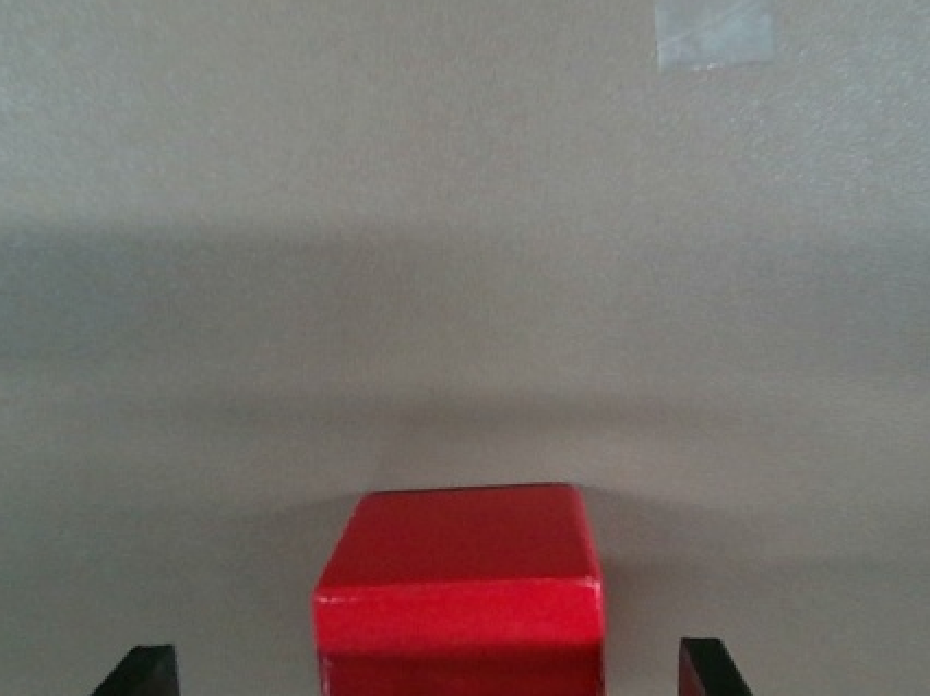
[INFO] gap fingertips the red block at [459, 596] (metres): 0.031
